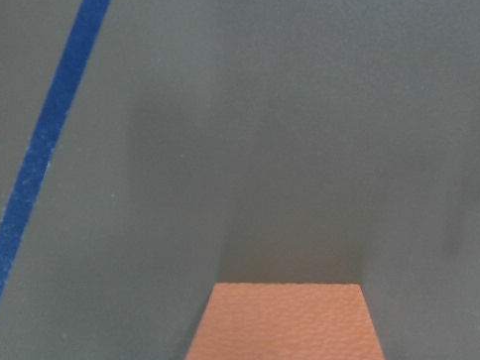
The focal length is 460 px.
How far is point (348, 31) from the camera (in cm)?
18.3
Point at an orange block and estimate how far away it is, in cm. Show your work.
Location: (284, 328)
Endpoints: (199, 325), (372, 325)
Apparent size = 372 - 199 = 173 px
Real size: about 5.9 cm
Distance = focal length * real size / apparent size = 460 * 5.9 / 173 = 15.7 cm
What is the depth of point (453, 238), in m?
0.195
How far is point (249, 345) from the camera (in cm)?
14.4
